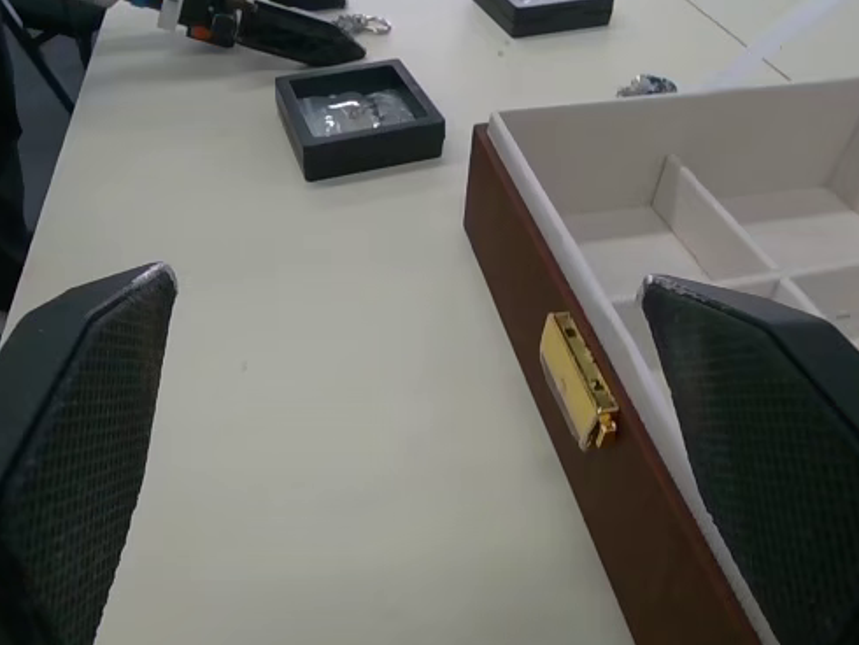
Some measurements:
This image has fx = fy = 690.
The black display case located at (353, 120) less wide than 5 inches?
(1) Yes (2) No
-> (1) Yes
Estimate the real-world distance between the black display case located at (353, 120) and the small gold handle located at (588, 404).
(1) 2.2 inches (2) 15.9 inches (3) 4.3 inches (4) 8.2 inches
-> (4) 8.2 inches
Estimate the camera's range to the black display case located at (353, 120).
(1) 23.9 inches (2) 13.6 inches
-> (2) 13.6 inches
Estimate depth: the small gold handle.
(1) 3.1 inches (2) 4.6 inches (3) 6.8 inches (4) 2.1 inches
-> (3) 6.8 inches
